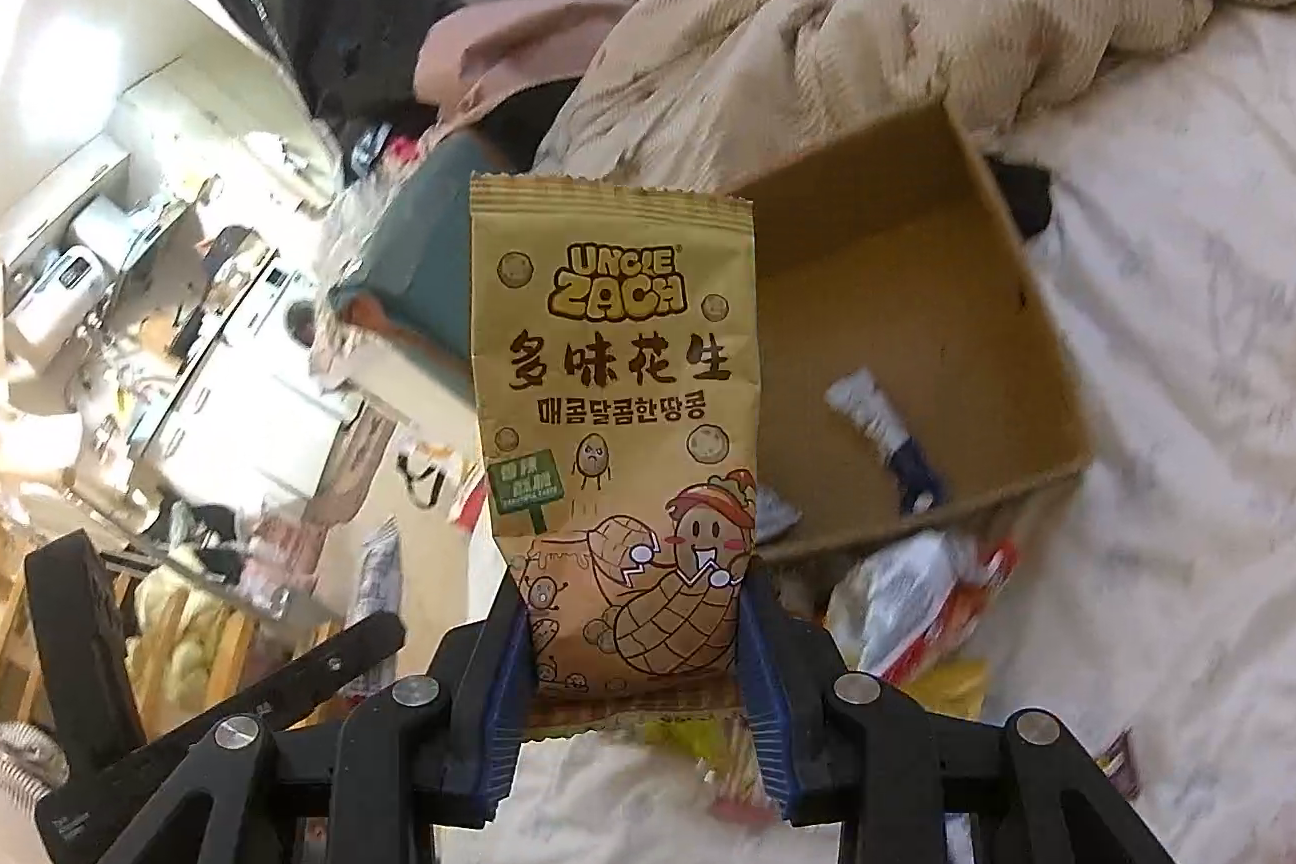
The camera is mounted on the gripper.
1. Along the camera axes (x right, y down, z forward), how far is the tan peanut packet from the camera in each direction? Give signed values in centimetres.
(-0.4, -1.9, 9.9)
